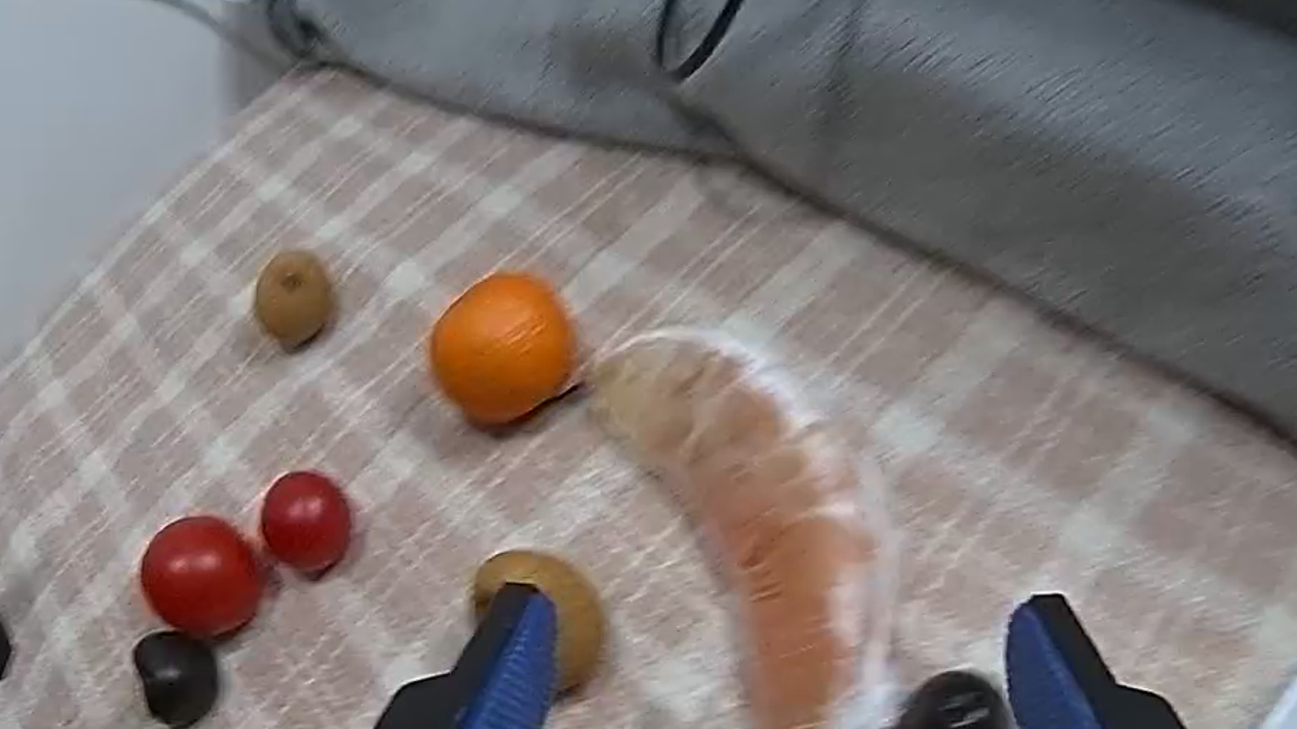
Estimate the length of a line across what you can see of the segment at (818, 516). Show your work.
Actual size ≈ 4.1 cm
Endpoints: (712, 570), (883, 485)
Size in pixels = √((883 − 712)² + (570 − 485)²) = 191 px
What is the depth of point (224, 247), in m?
0.272
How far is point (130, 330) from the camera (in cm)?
25.7
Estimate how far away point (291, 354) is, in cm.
23.9
